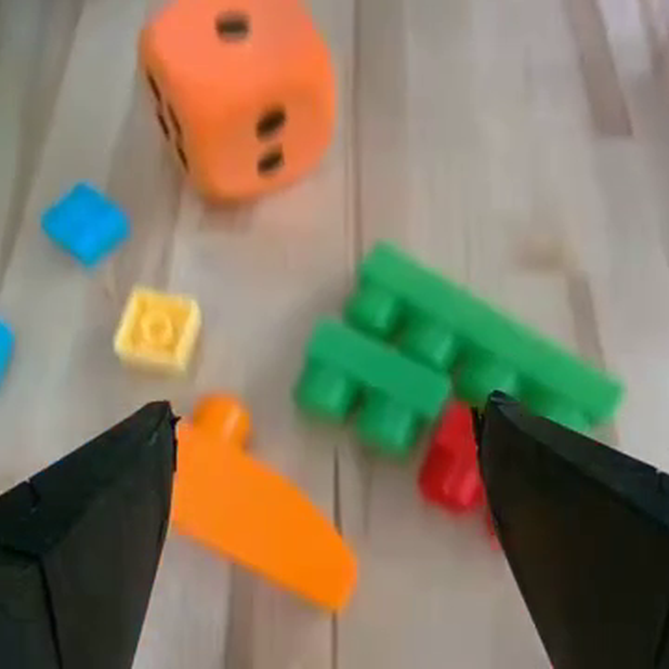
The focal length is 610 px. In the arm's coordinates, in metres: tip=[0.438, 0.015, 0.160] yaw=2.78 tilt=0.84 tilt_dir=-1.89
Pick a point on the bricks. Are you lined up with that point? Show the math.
Bricks: at (452, 354)
Going straight down, the gripper lands at: (325, 542)
Error right in the image ≈ 0.059 m
Error up in the image ≈ 0.081 m
Image right, in the arm's axes = (cos(yaw), sin(yaw)) = (cos(2.78), sin(2.78)) = (-0.935, 0.354)
Image up, in the arm's axes = (-sin(yaw), cos(yaw)) = (-0.354, -0.935)
Move = error right × image right + error up × image up = 0.059 × (-0.935, 0.354) + 0.081 × (-0.354, -0.935) = (-0.084, -0.055) m
Goal = tip + move = (0.438, 0.015) + (-0.084, -0.055) = (0.354, -0.040) m
Length of the move = √((-0.084)² + (-0.055)²) = 0.100 m
Lined up (within 0.02 m)? 0.100 ≥ 0.02, so no
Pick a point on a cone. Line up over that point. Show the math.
Cone: at (255, 511)
Going straight down, the gripper lands at: (325, 542)
Error right in the image ≈ -0.027 m
Error up in the image ≈ 0.011 m
Image right, in the arm's axes = (cos(yaw), sin(yaw)) = (cos(2.78), sin(2.78)) = (-0.935, 0.354)
Image up, in the arm's axes = (-sin(yaw), cos(yaw)) = (-0.354, -0.935)
Move = error right × image right + error up × image up = -0.027 × (-0.935, 0.354) + 0.011 × (-0.354, -0.935) = (0.021, -0.020) m
Goal = tip + move = (0.438, 0.015) + (0.021, -0.020) = (0.459, -0.005) m
Length of the move = √(0.021² + (-0.020)²) = 0.029 m
Lined up before moving (within 0.02 m)? 0.029 ≥ 0.02, so no
